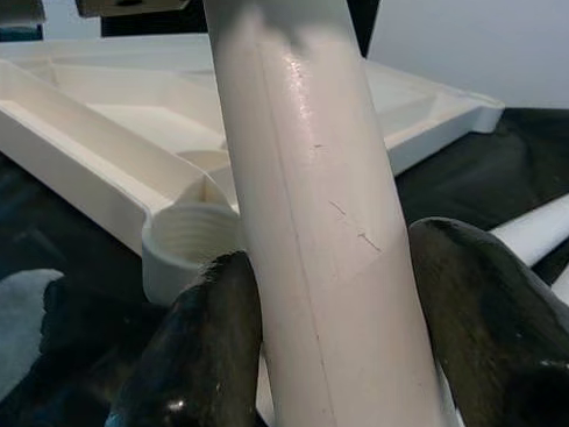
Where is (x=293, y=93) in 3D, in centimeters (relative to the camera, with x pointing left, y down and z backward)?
(-0.2, -2.4, -9.3)

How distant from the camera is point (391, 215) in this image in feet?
0.303

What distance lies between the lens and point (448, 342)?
0.075 metres

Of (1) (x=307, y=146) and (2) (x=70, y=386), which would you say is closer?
(1) (x=307, y=146)

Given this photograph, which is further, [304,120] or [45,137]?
[45,137]

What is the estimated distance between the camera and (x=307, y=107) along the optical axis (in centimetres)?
9.2

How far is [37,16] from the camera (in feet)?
0.247

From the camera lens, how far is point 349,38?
0.321 ft

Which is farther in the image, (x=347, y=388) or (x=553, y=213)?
(x=553, y=213)

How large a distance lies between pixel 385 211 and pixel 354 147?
0.014 m

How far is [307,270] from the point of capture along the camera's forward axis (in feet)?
0.283

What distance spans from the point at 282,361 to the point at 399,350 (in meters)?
0.021

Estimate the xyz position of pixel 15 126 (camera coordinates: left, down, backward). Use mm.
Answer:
(157, -51, -272)

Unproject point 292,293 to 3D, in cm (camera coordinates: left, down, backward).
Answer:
(-0.1, 1.5, -8.7)

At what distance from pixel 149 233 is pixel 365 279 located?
14.3 cm

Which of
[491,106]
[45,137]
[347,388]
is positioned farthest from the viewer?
[491,106]

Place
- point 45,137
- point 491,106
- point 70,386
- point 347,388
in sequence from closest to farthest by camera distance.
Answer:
point 347,388 → point 70,386 → point 45,137 → point 491,106

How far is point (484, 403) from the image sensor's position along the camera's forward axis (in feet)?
0.214

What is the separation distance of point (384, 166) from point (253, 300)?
0.038 m

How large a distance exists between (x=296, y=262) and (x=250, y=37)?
0.153ft

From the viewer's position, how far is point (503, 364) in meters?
0.061

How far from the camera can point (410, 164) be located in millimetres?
408
